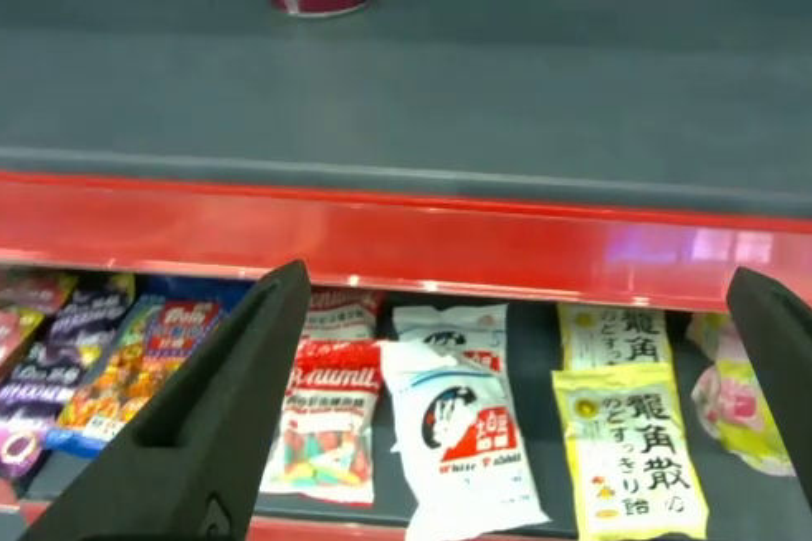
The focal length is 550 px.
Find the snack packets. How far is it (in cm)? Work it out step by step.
Position in the image: (448, 439)
Endpoints: (435, 351), (477, 536)
Size in pixels = sqrt((477 - 435)^2 + (536 - 351)^2) = 190 px
Real size: about 18.4 cm
Distance from the camera = focal length * real size / size in pixels = 550 * 18.4 / 190 = 53.3 cm
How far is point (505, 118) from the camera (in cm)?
24.6
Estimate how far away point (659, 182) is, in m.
0.212
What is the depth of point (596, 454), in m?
0.556
